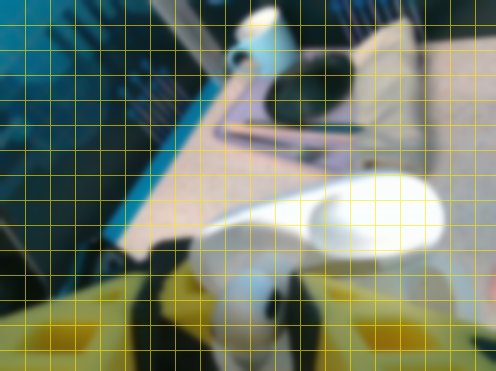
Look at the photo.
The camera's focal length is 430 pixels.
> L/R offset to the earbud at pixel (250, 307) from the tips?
0.006 m right.
